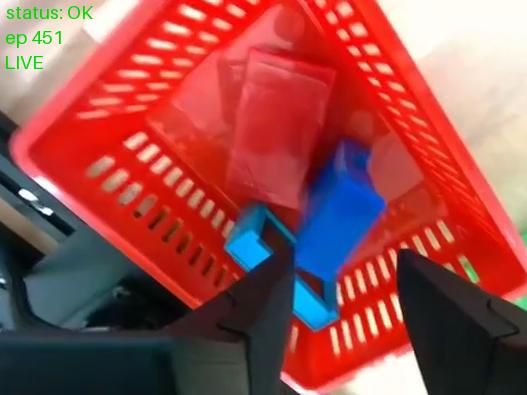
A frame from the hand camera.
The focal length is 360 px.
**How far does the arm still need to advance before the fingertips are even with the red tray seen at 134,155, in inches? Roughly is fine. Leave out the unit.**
2

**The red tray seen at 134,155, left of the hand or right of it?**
left

